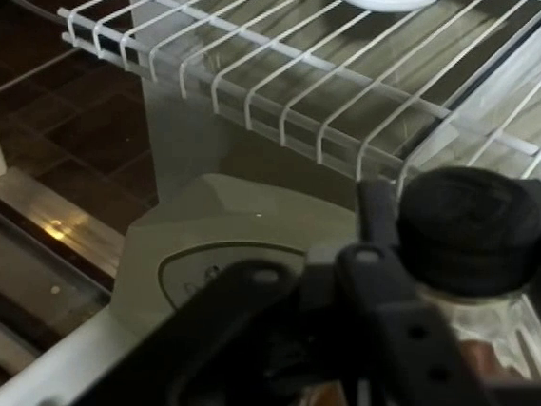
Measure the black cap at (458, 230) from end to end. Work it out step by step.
True size ≈ 2.8 cm
Edge pixels: (397, 222), (537, 242)
Apparent size = √((537 - 397)² + (242 - 222)²) = 141 px
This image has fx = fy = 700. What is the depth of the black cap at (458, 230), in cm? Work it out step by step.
Distance from the camera = focal length · true size / apparent size = 700 · 2.8 / 141 = 13.9 cm
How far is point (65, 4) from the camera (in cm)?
277.2
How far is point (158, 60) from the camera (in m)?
0.423
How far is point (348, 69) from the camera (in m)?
0.410
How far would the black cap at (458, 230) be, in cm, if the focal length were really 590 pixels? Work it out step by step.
Distance from the camera = focal length · true size / apparent size = 590 · 2.8 / 141 = 11.7 cm
